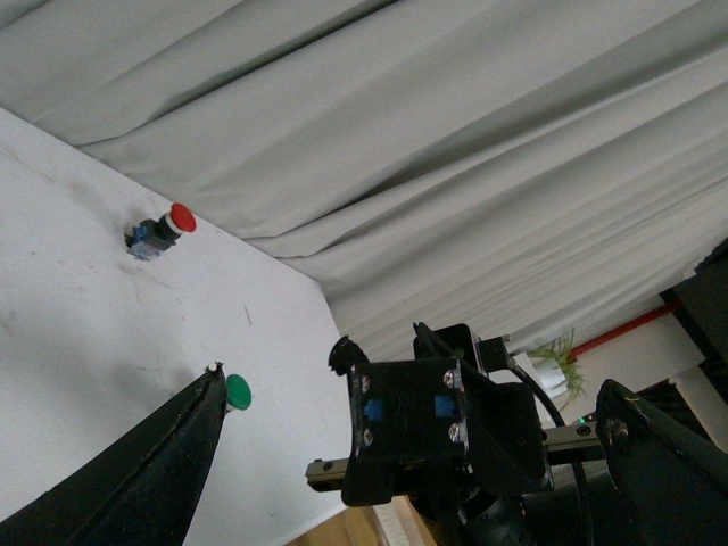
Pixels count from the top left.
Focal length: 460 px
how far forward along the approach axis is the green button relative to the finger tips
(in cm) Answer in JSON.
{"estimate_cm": 26.6}
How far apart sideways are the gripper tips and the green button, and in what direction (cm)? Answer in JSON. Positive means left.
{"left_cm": 13.5}
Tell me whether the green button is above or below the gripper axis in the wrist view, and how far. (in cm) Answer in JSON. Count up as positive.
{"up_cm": -25.8}
